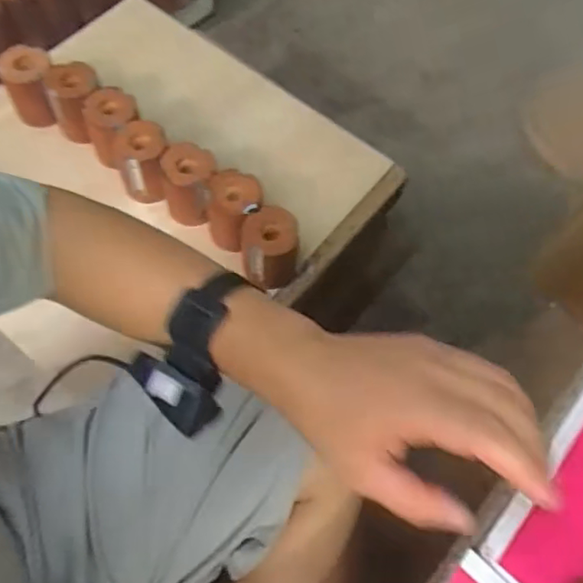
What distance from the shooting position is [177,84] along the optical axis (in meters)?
0.980

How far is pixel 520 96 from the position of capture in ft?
4.995

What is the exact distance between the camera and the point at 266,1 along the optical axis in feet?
5.217

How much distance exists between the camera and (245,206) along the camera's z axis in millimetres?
805

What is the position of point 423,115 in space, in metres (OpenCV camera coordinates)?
(0.347, -0.464, 1.547)

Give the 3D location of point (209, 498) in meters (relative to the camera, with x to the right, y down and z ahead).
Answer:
(-0.074, 0.187, 0.536)

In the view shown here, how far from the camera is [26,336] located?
798 mm

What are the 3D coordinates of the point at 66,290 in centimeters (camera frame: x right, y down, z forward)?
(-15.9, -0.1, 41.6)

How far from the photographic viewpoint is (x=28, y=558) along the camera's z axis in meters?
0.492

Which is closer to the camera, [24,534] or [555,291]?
[24,534]

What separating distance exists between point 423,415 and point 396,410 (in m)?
0.014

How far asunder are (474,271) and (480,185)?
0.204 meters

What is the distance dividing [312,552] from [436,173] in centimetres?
109.1

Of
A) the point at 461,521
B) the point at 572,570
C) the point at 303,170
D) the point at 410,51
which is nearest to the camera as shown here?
the point at 461,521

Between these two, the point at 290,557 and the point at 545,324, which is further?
the point at 545,324

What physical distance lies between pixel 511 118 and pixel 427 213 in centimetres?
33.9

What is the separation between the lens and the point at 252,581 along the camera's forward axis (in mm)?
544

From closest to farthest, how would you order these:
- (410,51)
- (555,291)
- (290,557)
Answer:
(290,557) → (555,291) → (410,51)

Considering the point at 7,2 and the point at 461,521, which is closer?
the point at 461,521

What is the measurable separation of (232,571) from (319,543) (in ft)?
0.294

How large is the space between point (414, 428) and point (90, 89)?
74.3 centimetres

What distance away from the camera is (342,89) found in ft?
5.197

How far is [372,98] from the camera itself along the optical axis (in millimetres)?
1571
